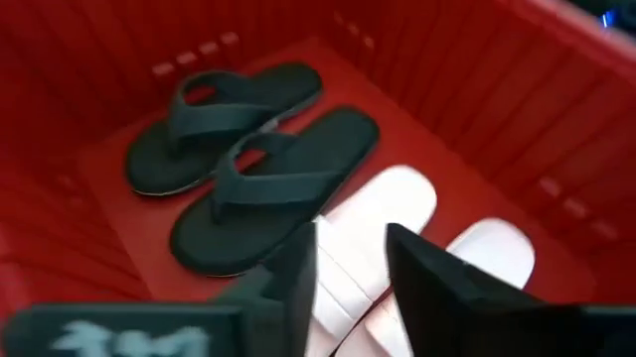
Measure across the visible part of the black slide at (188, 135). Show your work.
Actual size ≈ 26.8 cm
Edge pixels: (128, 179), (290, 62)
Size in pixels = √((290 - 128)² + (179 - 62)²) = 200 px
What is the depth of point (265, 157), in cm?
38.7
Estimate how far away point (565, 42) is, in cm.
26.1
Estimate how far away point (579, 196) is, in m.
0.323
